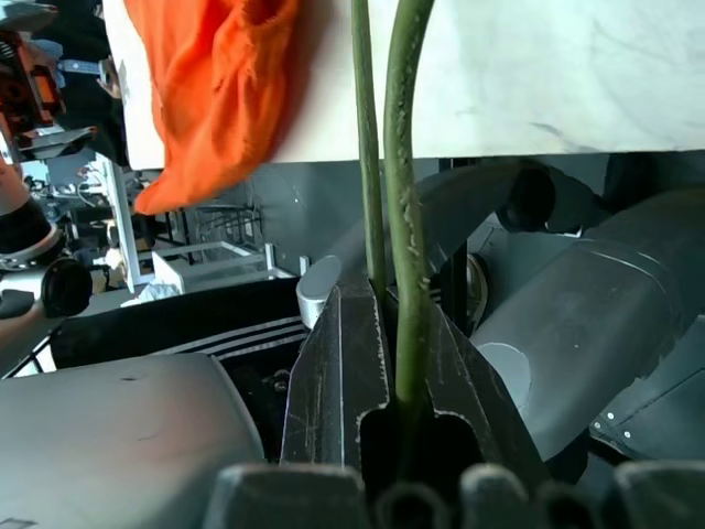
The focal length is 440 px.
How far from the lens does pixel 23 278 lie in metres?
0.407

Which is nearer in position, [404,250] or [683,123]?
[404,250]

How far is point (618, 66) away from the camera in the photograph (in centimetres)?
11.3

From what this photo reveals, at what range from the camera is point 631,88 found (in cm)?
11.1

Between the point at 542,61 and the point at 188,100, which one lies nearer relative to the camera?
the point at 542,61

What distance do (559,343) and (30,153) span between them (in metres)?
0.395

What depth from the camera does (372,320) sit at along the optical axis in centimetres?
7.2

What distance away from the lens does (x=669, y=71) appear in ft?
0.345

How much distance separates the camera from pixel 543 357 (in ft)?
0.855

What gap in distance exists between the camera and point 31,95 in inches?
12.67

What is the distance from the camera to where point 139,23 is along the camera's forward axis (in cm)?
41.0

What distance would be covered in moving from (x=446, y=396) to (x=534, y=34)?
119mm

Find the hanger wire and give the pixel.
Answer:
[401, 166]

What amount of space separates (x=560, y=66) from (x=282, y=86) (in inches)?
6.38

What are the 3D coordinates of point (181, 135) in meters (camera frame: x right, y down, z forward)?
(-0.131, -0.101, 0.343)

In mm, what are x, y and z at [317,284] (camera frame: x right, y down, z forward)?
(-31, 23, 472)

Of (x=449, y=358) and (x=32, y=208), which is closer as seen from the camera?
(x=449, y=358)
